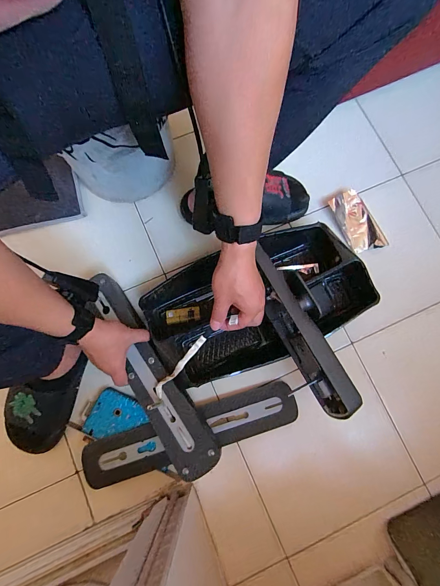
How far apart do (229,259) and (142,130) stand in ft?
0.620

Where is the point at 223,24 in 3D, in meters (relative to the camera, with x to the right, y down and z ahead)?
(0.003, -0.196, 0.229)

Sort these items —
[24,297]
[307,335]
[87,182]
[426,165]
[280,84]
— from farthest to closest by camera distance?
[426,165], [87,182], [307,335], [24,297], [280,84]

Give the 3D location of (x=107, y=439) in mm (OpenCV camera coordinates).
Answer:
(-208, 275, 529)

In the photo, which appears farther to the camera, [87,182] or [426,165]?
[426,165]

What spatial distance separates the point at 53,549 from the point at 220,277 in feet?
1.950

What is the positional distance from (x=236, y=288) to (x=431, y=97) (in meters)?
0.936

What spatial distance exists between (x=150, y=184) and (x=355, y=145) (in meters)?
0.605

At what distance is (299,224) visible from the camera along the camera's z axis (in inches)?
25.94

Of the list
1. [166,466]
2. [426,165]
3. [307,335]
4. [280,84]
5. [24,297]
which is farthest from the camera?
[426,165]

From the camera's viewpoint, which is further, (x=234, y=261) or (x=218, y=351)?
(x=218, y=351)

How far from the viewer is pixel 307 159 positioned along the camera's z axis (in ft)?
3.053

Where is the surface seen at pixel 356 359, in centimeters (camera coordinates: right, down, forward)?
(28.5, 14.0, 58.1)

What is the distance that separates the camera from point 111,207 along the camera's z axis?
0.663 metres

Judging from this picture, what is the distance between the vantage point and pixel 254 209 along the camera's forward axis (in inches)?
13.21

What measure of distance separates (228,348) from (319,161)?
674 millimetres

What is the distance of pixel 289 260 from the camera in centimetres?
62.8

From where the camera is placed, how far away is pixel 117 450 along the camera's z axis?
1.708ft

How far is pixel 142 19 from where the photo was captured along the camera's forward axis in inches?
10.95

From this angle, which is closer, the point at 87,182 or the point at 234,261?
the point at 234,261

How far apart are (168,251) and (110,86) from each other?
339 mm

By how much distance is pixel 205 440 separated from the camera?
46.2 cm

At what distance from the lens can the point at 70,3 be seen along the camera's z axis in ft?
0.880
